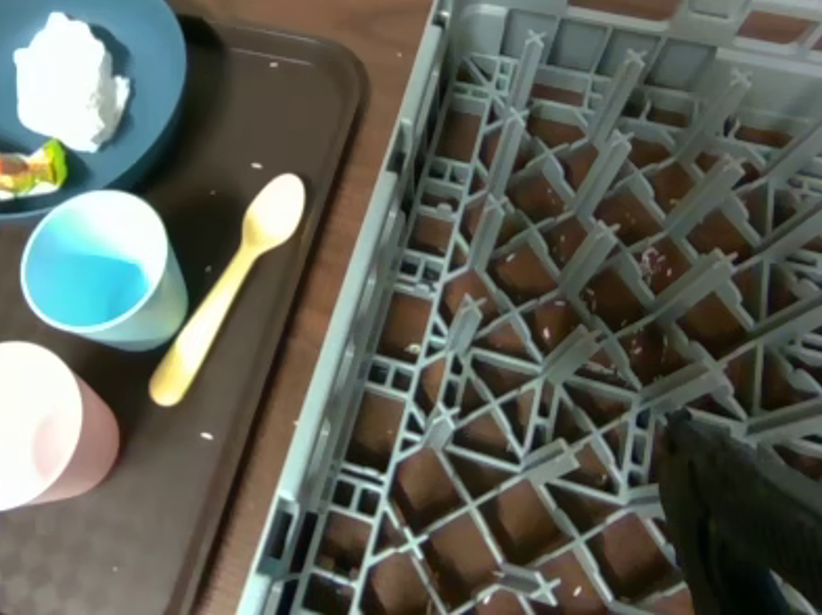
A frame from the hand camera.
**Question:** Want the grey plastic lattice dishwasher rack at column 676, row 226 closer to the image centre? Push it from which side, left or right?
**Answer:** right

**Question:** Which half of a mirrored copy of this photo contains the part of the grey plastic lattice dishwasher rack at column 676, row 226, right or left?
**Answer:** left

